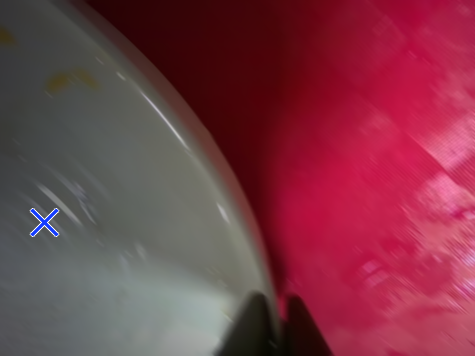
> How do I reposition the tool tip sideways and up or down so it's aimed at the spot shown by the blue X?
Translate 6.2 cm left and 1.7 cm up.
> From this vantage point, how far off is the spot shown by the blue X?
Around 10.2 cm.
